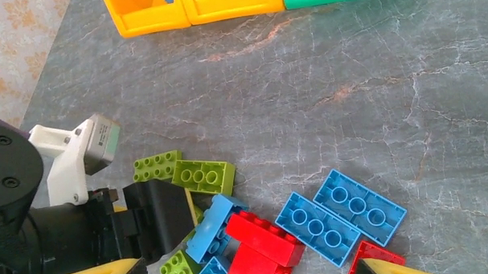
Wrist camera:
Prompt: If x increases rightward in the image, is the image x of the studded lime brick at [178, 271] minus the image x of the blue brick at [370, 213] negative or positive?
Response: negative

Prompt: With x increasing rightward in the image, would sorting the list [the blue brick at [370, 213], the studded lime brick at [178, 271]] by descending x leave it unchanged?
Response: yes

